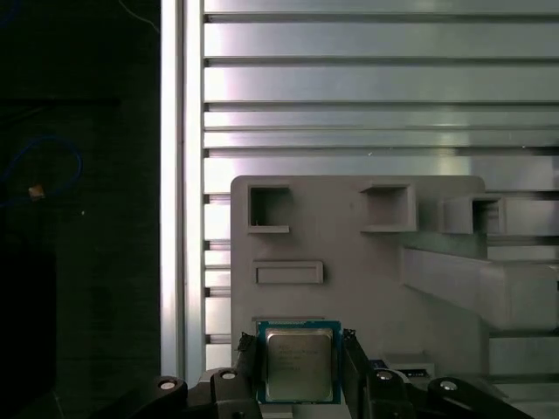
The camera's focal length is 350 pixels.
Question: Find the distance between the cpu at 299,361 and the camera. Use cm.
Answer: The cpu at 299,361 sits about 15 cm away.

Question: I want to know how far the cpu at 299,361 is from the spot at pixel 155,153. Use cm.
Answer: approx 111 cm

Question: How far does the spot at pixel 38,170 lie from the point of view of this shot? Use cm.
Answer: Maybe 113 cm.

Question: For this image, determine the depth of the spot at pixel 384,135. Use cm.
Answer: 30 cm from the camera.

